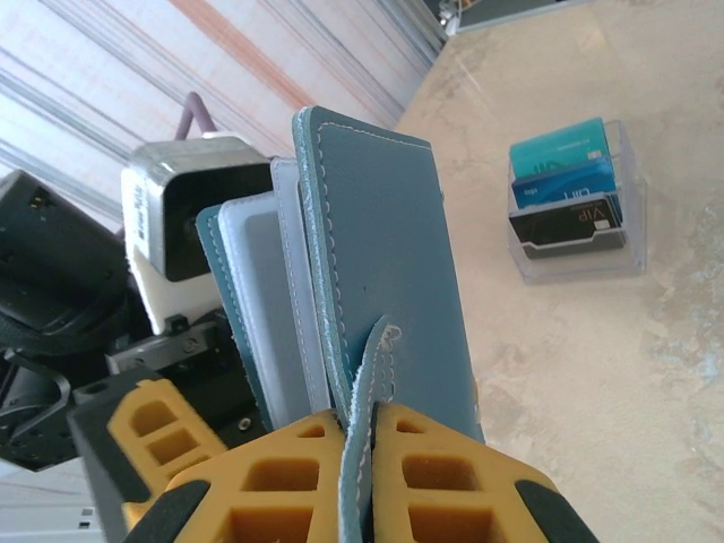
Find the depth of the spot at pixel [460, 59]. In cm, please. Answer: 71.8 centimetres
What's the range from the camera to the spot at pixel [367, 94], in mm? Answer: 780 millimetres
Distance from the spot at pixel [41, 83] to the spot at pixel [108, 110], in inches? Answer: 2.9 inches
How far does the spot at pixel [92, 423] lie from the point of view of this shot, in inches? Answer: 4.6 inches
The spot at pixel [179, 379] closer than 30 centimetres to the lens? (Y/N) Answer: Y
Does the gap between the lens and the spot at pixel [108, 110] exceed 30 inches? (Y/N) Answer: N
